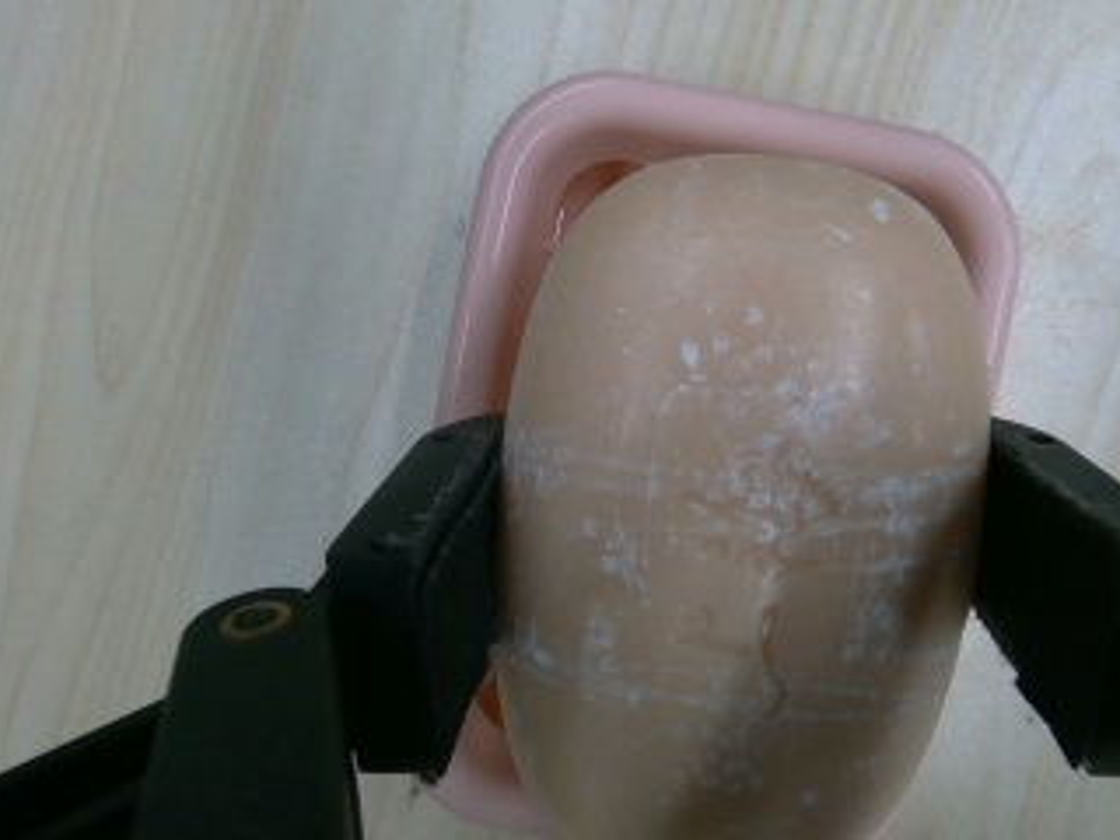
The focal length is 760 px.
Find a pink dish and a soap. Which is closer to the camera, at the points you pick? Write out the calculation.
Pink dish: at (607, 124), depth: about 12.1 cm
Soap: at (743, 453), depth: about 7.3 cm
Depths: 7.3 < 12.1
Closer: soap
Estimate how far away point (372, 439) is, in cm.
15.0
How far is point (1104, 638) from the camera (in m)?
0.07
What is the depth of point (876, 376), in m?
0.07
